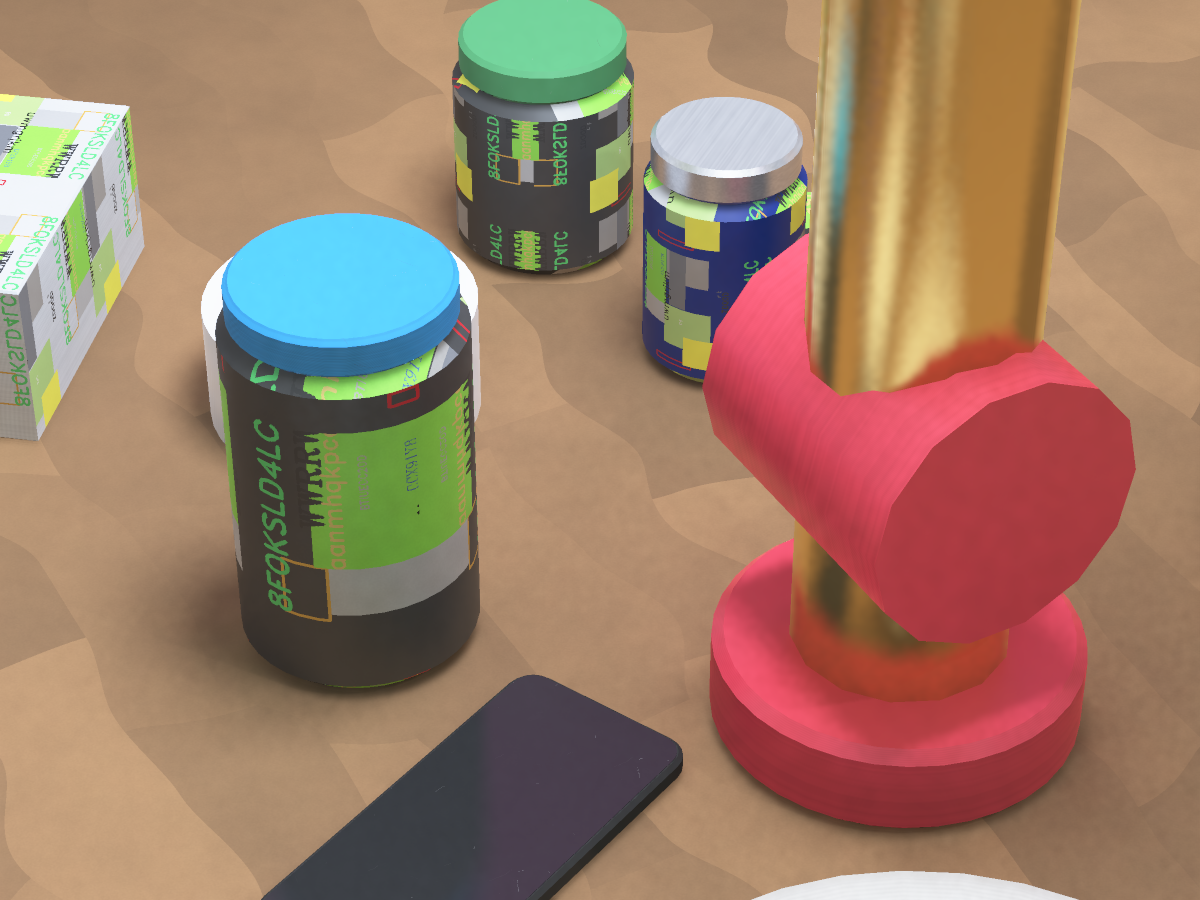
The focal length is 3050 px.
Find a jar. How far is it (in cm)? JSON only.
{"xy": [543, 134], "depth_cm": 121.3}
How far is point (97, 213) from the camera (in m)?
1.21
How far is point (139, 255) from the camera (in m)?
1.27
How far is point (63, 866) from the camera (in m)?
0.99
